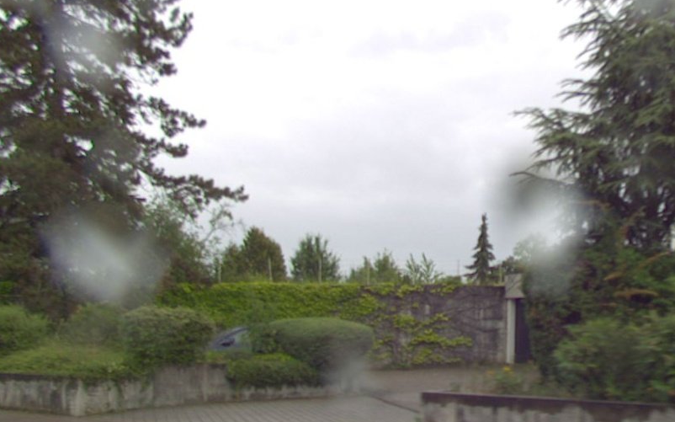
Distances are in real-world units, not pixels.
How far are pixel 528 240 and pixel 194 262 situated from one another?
46487 mm

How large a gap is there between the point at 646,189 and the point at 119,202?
16000mm

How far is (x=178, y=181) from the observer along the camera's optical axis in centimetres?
2204

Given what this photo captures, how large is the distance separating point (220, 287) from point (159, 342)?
10.1 meters

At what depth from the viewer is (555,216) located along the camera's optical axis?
53.0 feet

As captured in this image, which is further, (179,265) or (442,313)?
(442,313)

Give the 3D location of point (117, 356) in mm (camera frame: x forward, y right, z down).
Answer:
(15808, -4008, 2617)

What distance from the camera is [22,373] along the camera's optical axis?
15.3 m

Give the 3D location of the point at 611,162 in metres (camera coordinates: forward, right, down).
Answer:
(14.28, 4.73, -0.84)

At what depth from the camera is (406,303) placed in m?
26.3

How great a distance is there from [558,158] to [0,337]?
11222 mm

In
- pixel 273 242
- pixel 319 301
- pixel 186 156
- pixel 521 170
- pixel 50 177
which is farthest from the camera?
pixel 273 242

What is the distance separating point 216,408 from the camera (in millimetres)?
14913

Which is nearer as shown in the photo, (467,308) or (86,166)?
(86,166)

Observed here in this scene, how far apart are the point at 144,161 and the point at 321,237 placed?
3854 cm

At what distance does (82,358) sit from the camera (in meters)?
15.0

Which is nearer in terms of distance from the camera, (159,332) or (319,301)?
(159,332)

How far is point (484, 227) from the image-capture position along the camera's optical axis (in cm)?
5832

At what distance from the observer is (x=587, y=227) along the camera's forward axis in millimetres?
15231

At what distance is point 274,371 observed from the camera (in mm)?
16748

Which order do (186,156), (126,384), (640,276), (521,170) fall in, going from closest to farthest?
(640,276), (126,384), (521,170), (186,156)

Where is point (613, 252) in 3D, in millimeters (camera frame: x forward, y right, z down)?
(14313, 4825, 675)

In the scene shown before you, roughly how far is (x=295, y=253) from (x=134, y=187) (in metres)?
37.1
